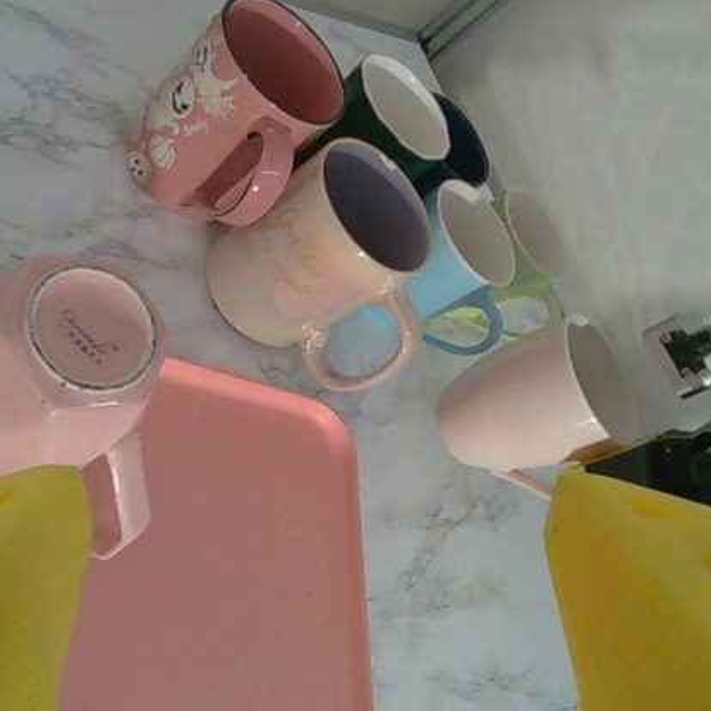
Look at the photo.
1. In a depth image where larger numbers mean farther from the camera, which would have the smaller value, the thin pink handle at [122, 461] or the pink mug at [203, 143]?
The thin pink handle
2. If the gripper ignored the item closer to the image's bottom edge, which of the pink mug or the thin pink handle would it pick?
The pink mug
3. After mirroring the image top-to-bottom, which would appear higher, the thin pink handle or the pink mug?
The thin pink handle
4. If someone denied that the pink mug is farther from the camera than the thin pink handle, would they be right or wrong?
Wrong
